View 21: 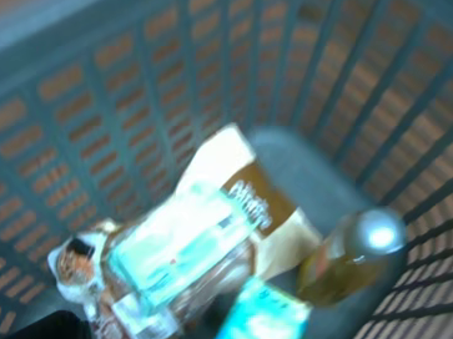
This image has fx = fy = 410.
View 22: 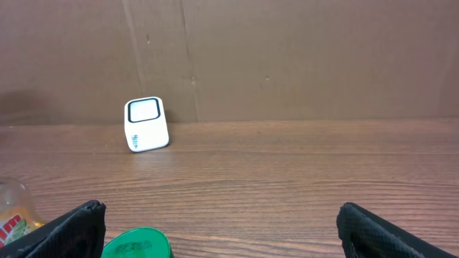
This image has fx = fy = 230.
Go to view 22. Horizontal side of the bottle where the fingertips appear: right
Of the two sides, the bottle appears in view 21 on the right.
